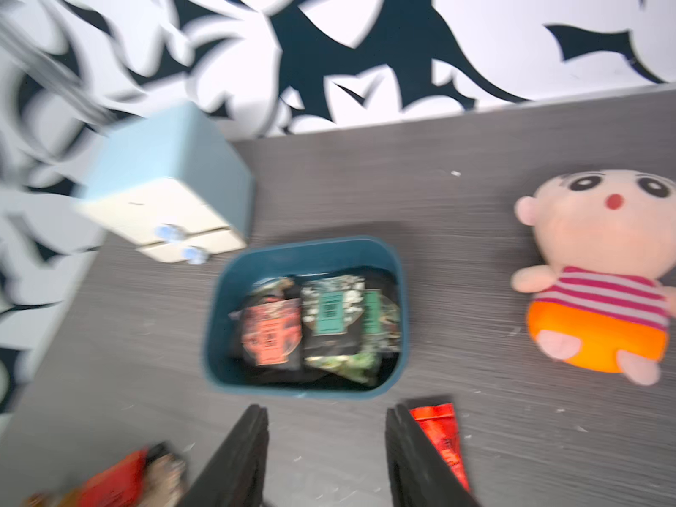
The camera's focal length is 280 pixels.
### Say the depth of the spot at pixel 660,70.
0.382 m

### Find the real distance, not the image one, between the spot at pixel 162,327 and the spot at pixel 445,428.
0.446 m

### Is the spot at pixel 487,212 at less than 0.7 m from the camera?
Yes

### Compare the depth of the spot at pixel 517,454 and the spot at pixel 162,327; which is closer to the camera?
The spot at pixel 517,454

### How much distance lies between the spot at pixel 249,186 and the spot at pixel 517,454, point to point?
0.496 m

